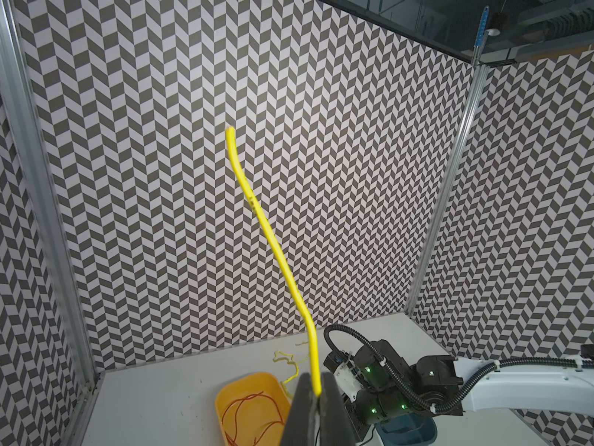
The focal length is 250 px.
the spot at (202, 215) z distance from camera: 66.8 cm
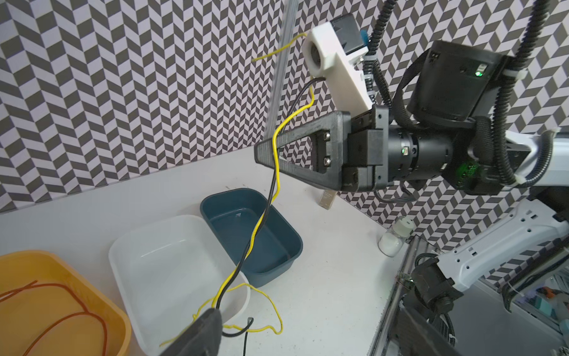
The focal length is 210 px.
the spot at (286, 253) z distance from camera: 54.0 cm
